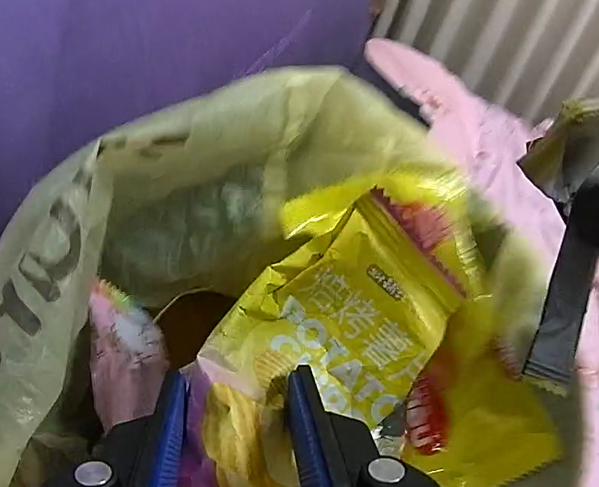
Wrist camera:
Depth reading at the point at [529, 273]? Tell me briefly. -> Close to 17.6 centimeters.
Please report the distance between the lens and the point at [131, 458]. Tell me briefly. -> Its depth is about 7.9 centimeters.
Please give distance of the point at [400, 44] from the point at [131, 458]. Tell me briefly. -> I'd say 186.0 centimeters.
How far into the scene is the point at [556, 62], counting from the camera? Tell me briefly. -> The camera is 154.0 centimeters from the point at [556, 62].
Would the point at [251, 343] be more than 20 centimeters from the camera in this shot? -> No.
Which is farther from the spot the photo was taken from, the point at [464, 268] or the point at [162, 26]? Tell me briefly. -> Probably the point at [162, 26].
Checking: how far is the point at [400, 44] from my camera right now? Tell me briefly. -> The depth is 169.6 centimeters.
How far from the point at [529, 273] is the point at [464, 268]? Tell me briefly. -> The distance is about 4.6 centimeters.
